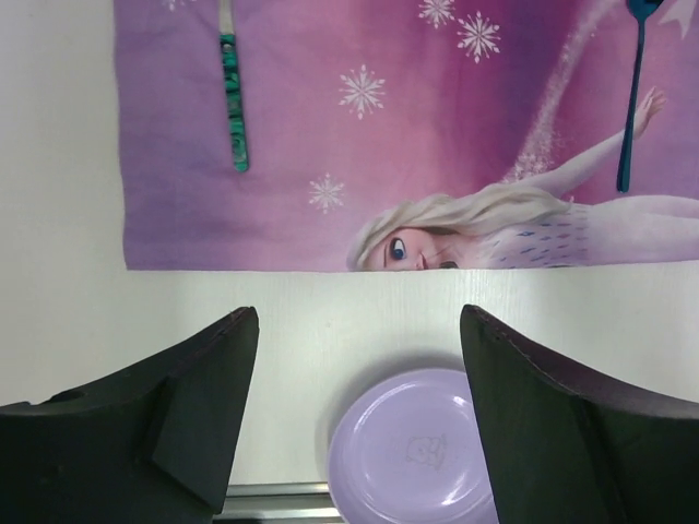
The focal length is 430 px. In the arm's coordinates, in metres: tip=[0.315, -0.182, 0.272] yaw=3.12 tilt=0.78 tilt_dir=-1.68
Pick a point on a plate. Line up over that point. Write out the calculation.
Plate: at (406, 461)
Going straight down, the gripper lands at: (338, 257)
Error right in the picture ~ 0.068 m
Error up in the picture ~ -0.209 m
Picture right, in the arm's axes = (cos(yaw), sin(yaw)) = (cos(3.12), sin(3.12)) = (-1.000, 0.022)
Picture up, in the arm's axes = (-sin(yaw), cos(yaw)) = (-0.022, -1.000)
Move = error right * picture right + error up * picture up = 0.068 * (-1.000, 0.022) + (-0.209) * (-0.022, -1.000) = (-0.063, 0.210) m
New position = tip + move = (0.315, -0.182) + (-0.063, 0.210) = (0.252, 0.028) m
Length of the move = sqrt((-0.063)**2 + 0.210**2) = 0.219 m
Lined up already (within 0.02 m)? 0.219 >= 0.02, so no
